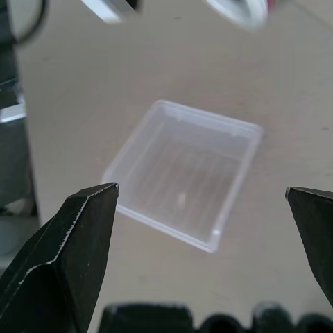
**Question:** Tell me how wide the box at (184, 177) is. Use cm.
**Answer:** 13 centimetres, roughly.

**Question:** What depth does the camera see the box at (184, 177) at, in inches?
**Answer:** Roughly 10 inches.

